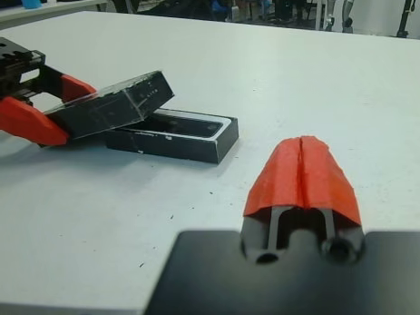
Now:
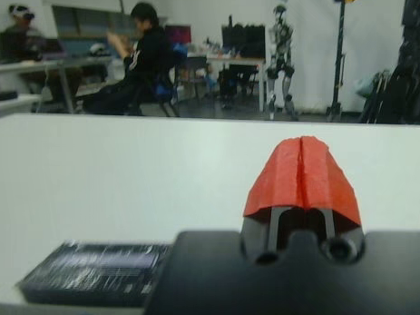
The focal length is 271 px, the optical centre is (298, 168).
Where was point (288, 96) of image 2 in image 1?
[348, 21]
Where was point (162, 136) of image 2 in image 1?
[217, 35]
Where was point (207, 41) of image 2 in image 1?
out of view
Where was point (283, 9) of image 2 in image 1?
out of view
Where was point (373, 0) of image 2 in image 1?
out of view
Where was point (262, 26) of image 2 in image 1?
out of view
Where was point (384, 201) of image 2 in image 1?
out of view
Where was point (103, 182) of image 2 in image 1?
[162, 67]
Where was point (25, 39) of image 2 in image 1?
out of view
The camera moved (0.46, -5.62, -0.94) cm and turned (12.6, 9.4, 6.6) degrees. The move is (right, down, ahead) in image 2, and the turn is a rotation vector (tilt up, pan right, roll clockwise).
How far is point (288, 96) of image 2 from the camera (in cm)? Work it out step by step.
Match in image 1: (348, 21)
Lens distortion: small
Corrected for the turn = (348, 21) rotated by (-12.6, -9.4, -6.6) degrees = (288, 90)
Parallax in y = 90 - 96 = -6 px, too small to triangulate
Depth ~ 287.3 cm
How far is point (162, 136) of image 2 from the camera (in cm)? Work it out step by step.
Match in image 1: (217, 35)
Lens distortion: small
Corrected for the turn = (217, 35) rotated by (-12.6, -9.4, -6.6) degrees = (162, 109)
Parallax in y = 109 - 136 = -27 px
Pixels from centre = 109 - 168 = -59 px
Depth = (focal length * move down - pixels from centre * move ahead) / parallax = (271 * (-5.62) - (-59) * (-0.94)) / (-27) = (-1523.02 - 55.46) / (-27) = -1578.48 / (-27) = 58.5 cm
